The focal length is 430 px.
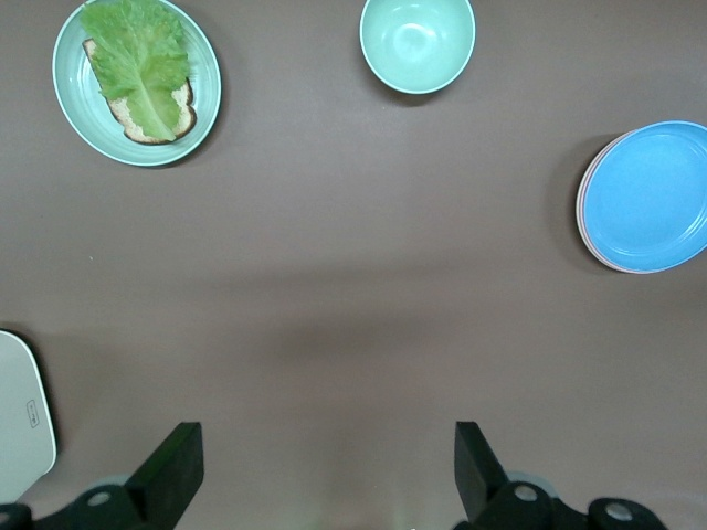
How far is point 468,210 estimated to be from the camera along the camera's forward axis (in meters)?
0.588

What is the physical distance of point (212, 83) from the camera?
532mm

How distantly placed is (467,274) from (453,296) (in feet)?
0.123

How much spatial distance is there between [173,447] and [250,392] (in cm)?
53.0

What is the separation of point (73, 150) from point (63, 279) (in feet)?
0.581

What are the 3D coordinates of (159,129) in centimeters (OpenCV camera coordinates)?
(-23.7, -16.8, 51.1)

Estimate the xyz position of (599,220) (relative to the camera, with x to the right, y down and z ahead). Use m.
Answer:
(0.335, -0.068, 0.588)

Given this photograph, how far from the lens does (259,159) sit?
565 mm

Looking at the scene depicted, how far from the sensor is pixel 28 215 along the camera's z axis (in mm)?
569

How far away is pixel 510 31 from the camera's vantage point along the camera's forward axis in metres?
0.543

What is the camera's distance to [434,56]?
1.743ft

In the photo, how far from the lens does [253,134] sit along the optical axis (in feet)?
1.831

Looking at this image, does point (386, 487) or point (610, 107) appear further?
point (386, 487)

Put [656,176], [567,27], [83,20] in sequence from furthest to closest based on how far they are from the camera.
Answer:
[656,176] → [567,27] → [83,20]

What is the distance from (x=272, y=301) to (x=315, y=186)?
0.568 ft

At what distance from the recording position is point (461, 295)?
2.010 ft

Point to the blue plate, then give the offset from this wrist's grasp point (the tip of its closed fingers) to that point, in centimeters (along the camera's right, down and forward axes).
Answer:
(649, 194), offset (41.3, -16.5, 42.0)

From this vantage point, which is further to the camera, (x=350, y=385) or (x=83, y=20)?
(x=350, y=385)
